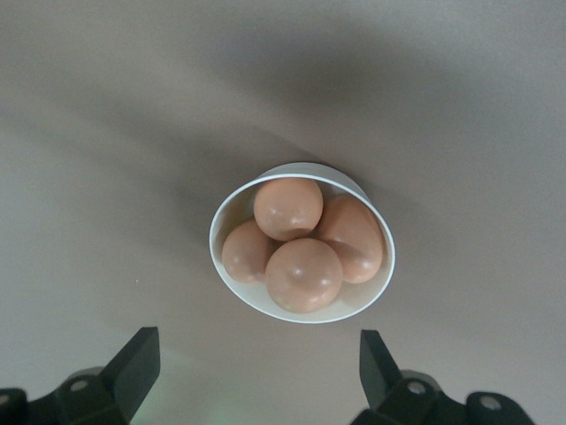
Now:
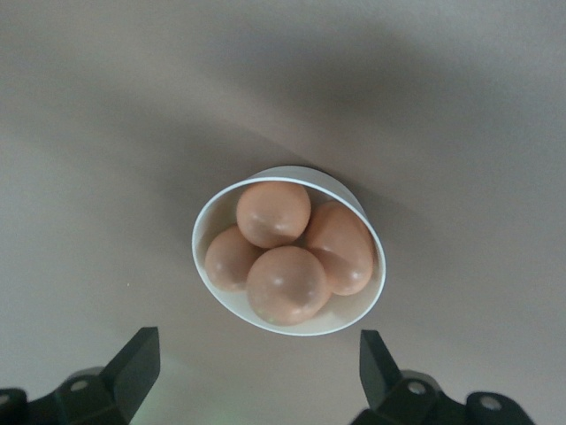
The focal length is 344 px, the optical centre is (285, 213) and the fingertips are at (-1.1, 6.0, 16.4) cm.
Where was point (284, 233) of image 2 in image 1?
[300, 226]
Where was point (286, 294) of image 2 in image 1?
[306, 283]
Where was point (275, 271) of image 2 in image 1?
[295, 262]
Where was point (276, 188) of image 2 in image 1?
[291, 184]
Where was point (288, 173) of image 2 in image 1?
[301, 170]
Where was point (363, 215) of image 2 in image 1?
[374, 207]
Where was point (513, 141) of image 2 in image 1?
[510, 137]
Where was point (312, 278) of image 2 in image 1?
[330, 267]
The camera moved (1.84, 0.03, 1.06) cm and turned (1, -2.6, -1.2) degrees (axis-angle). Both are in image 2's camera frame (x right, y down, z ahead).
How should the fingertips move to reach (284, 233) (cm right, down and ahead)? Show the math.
Match in image 1: (300, 226)
Lens distortion: small
Corrected for the turn = (300, 226) rotated by (-1, 2.6, 1.2) degrees = (315, 233)
Shift in x = 315 - 284 = 31 px
Pixels from centre = 315 - 285 = 30 px
Depth = (focal length · move right - pixels from centre · move ahead) / shift = (344 · 1.84 - 30 · 1.06) / 31 = (632.96 - 31.8) / 31 = 601.16 / 31 = 19.4 cm
Right of the camera = (x - centre x) · depth / focal length = (284 - 285) · 19.4 / 344 = -0.1 cm
Down from the camera = (y - centre y) · depth / focal length = (233 - 213) · 19.4 / 344 = 1.1 cm
From the fingertips = (right, down, depth) - fingertips = (-0.1, 1.1, 19.4) - (-1.1, 6.0, 16.4) = (1.0, -4.9, 3.0) cm
Would closing now pinch that exact spot? no
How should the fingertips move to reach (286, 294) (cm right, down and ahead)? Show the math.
Match in image 1: (306, 283)
Lens distortion: small
Corrected for the turn = (306, 283) rotated by (-1, 2.6, 1.2) degrees = (320, 290)
Shift in x = 320 - 286 = 34 px
Pixels from centre = 320 - 285 = 35 px
Depth = (focal length · move right - pixels from centre · move ahead) / shift = (344 · 1.84 - 35 · 1.06) / 34 = (632.96 - 37.1) / 34 = 595.86 / 34 = 17.5 cm
Right of the camera = (x - centre x) · depth / focal length = (286 - 285) · 17.5 / 344 = 0.1 cm
Down from the camera = (y - centre y) · depth / focal length = (294 - 213) · 17.5 / 344 = 4.1 cm
From the fingertips = (right, down, depth) - fingertips = (0.1, 4.1, 17.5) - (-1.1, 6.0, 16.4) = (1.2, -1.9, 1.1) cm
Would closing now pinch that exact spot? maybe
